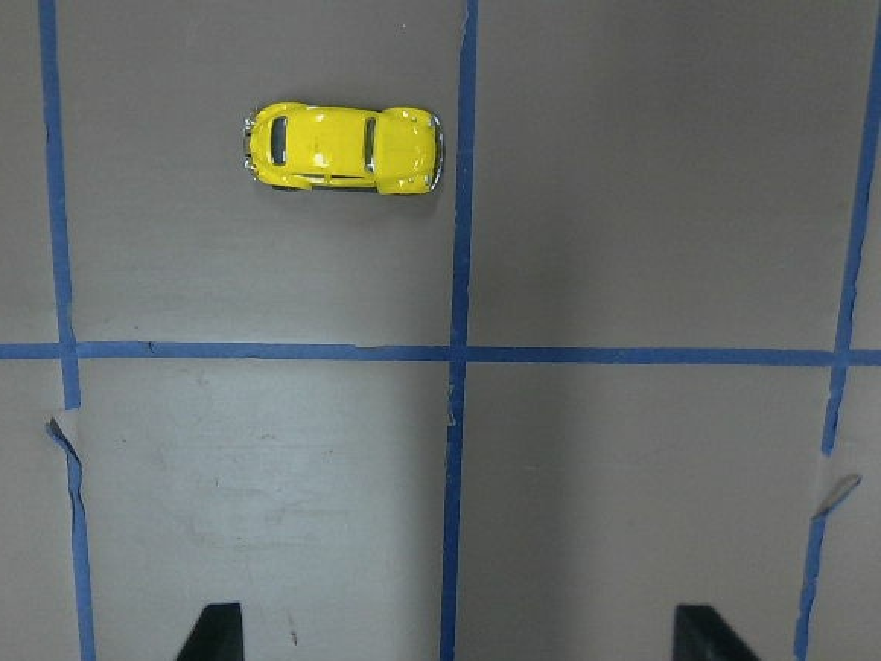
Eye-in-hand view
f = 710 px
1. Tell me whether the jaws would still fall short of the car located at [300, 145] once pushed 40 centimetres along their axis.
nope
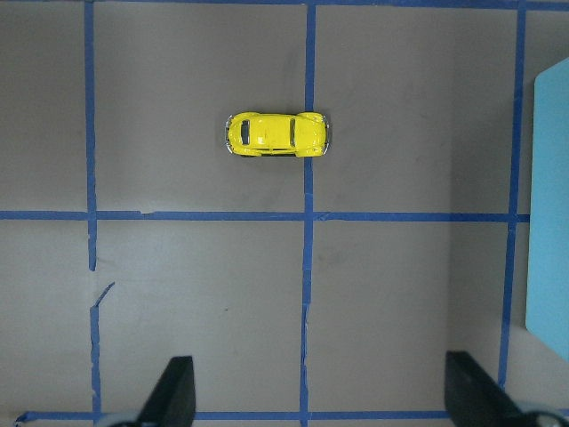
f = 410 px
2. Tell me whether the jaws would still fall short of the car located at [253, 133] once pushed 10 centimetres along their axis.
yep
